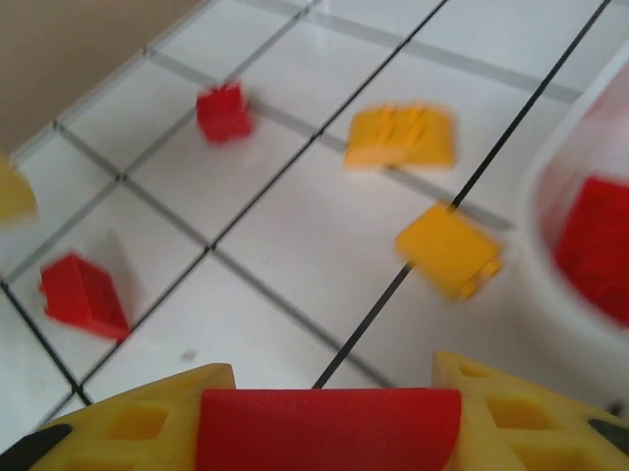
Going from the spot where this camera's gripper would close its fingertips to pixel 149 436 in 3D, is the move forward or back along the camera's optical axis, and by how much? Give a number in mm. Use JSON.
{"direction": "back", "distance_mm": 22}

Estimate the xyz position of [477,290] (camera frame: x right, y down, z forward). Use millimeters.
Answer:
(77, 24, 184)

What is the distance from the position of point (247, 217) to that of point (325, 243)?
2.08 inches

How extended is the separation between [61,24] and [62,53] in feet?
0.080

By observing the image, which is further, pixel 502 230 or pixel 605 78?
pixel 502 230

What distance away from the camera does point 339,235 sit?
0.214m

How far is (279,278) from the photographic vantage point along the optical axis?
20.9cm

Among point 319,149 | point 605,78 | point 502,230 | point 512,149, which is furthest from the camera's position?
point 319,149

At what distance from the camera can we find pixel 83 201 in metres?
0.268

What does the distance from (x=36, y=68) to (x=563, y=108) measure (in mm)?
419

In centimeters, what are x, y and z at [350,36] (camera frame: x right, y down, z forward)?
(2.8, -15.6, 29.7)

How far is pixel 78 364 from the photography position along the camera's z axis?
208 millimetres

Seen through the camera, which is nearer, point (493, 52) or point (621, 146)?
point (621, 146)

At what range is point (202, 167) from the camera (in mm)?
260

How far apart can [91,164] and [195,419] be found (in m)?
0.276

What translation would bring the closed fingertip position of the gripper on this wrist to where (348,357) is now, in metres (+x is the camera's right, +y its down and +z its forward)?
(0.014, 0.021, 0.089)

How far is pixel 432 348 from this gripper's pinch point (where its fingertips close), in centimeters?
9.9

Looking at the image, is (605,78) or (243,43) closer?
(605,78)

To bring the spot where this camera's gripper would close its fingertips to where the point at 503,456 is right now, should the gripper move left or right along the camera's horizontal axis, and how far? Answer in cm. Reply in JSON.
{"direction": "right", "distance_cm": 2.4}

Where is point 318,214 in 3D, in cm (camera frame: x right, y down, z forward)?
(0.3, -1.5, 22.4)

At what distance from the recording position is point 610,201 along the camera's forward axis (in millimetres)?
166

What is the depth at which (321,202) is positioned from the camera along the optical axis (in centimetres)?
22.7

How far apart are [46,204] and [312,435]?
11.40 inches

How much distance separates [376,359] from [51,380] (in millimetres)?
174

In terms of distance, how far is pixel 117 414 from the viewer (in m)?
0.069

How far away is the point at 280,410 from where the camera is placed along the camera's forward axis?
6.6 cm

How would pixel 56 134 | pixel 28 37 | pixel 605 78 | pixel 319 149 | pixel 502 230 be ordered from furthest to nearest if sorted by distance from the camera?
1. pixel 28 37
2. pixel 56 134
3. pixel 319 149
4. pixel 502 230
5. pixel 605 78
